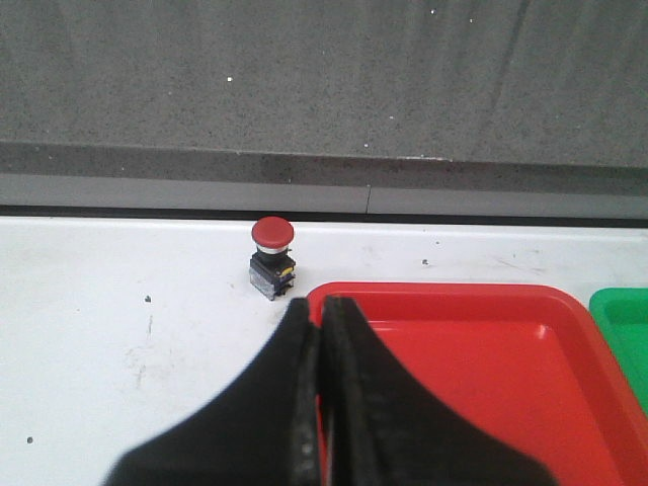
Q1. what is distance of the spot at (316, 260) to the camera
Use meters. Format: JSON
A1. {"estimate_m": 0.524}

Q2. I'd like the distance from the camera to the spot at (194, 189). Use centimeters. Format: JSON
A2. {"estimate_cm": 53.5}

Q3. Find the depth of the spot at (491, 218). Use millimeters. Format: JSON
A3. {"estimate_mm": 586}

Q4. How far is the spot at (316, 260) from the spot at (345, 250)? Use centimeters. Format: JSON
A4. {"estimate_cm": 3.6}

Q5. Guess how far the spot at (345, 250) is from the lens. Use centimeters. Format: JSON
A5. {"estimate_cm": 53.8}

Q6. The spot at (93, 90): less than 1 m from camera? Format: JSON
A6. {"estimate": true}

